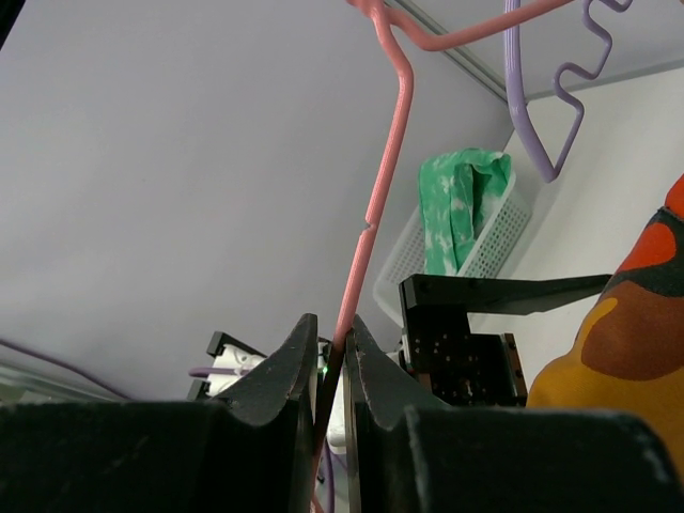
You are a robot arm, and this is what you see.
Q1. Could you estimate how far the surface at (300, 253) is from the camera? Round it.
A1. 94 centimeters.

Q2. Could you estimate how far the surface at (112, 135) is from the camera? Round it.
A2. 78 centimeters.

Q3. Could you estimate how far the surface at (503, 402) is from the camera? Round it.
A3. 28 centimeters.

